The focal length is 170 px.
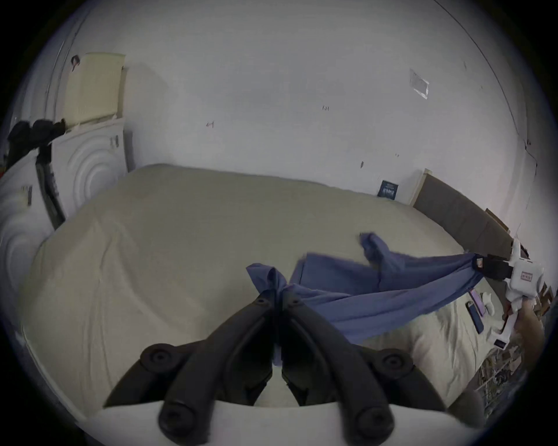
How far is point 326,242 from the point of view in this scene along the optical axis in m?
0.468

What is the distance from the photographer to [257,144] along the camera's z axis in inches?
34.45

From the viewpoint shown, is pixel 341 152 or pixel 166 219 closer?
pixel 166 219

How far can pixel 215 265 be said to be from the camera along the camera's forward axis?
1.069 ft

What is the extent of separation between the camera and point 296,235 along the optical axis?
0.474 metres

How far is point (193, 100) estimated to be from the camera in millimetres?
689

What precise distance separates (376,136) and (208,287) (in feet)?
3.874

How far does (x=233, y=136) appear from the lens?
83.7 cm

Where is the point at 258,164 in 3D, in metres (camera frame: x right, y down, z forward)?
(-0.127, -0.355, 0.943)

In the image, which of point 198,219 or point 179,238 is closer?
point 179,238

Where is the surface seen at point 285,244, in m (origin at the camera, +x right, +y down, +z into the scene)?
(0.015, 0.053, 0.430)

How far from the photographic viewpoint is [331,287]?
1.064 ft

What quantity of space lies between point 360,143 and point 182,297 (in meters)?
1.143

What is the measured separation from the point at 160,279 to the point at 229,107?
898 mm

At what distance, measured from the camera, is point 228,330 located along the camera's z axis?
64 mm

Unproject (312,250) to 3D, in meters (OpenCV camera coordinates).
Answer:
(0.087, 0.071, 0.426)

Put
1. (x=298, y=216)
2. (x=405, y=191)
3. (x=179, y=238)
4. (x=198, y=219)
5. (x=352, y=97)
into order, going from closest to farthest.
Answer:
(x=179, y=238) < (x=198, y=219) < (x=298, y=216) < (x=352, y=97) < (x=405, y=191)

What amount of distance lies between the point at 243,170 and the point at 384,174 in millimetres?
987

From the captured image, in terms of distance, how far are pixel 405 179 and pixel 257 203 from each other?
1.191 m

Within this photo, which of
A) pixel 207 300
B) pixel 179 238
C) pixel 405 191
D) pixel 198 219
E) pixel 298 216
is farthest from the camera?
pixel 405 191

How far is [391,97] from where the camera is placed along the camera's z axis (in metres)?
0.697

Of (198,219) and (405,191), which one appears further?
(405,191)

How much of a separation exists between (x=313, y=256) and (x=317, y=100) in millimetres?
859
